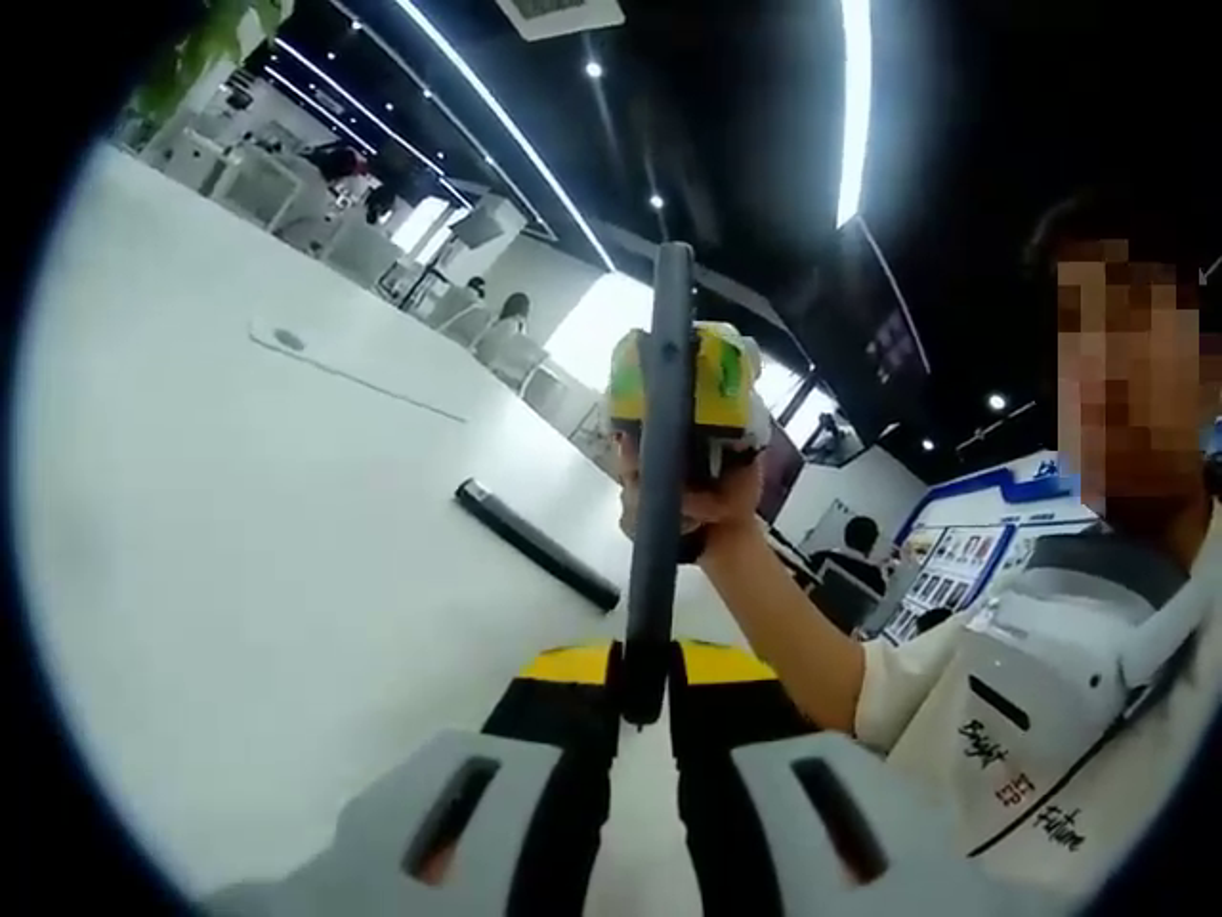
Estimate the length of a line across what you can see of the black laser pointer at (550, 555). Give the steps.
Actual size ≈ 14.7 cm
Edge pixels: (458, 486), (614, 604)
Size in the image = √((614 − 458)² + (604 − 486)²) = 196 px
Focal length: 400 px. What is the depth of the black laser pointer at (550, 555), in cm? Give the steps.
Depth = focal length × actual size ÷ size in the image = 400 × 14.7 ÷ 196 = 30.0 cm
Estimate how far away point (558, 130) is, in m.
3.03
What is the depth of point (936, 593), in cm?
220.7
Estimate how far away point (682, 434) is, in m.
0.10
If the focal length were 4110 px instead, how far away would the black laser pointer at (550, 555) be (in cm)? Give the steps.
Depth = focal length × actual size ÷ size in the image = 4110 × 14.7 ÷ 196 = 308.2 cm
